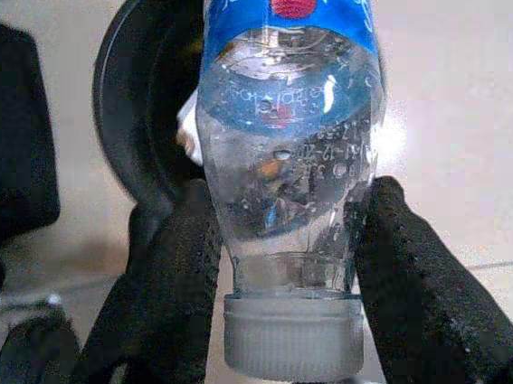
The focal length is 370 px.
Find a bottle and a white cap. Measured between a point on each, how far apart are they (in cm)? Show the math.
Bottle: pixel (289, 108), depth ≈ 9.0 cm
White cap: pixel (289, 339), depth ≈ 7.4 cm
Gap in the image plane ≈ 4.9 cm
Depth gap = 9.0 − 7.4 = 1.6 cm
Total distance = √(gap in the image plane² + depth gap²) = √(4.9² + 1.6²) = 5.2 cm
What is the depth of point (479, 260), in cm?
50.5
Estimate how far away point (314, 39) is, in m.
0.09
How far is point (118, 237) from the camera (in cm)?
57.7
